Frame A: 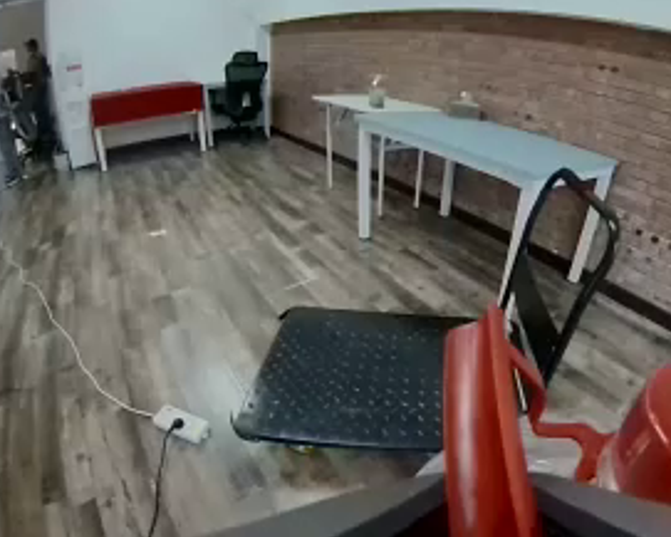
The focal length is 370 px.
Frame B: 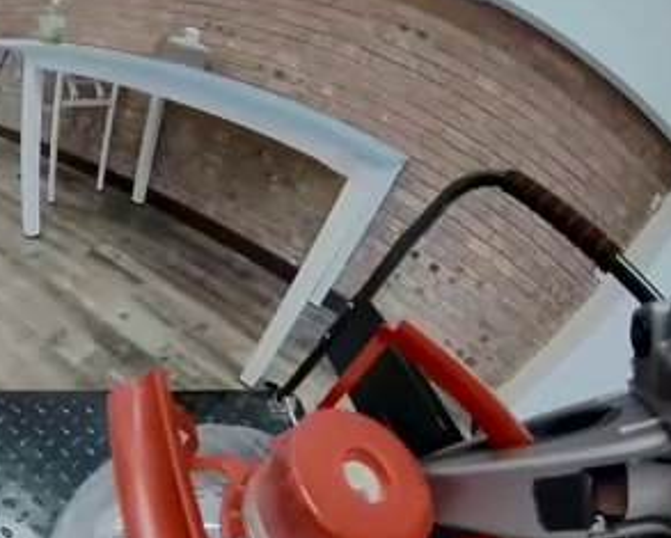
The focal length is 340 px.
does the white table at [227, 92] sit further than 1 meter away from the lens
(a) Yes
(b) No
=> (b) No
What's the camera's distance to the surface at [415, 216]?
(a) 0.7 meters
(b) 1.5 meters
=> (b) 1.5 meters
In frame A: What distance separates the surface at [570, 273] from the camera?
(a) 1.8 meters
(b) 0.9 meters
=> (a) 1.8 meters
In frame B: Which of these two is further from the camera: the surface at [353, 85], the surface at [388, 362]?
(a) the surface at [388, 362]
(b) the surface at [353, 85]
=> (b) the surface at [353, 85]
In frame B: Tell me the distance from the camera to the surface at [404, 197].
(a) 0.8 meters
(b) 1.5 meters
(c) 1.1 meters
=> (b) 1.5 meters
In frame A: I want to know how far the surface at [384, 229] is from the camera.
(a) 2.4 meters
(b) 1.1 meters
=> (a) 2.4 meters
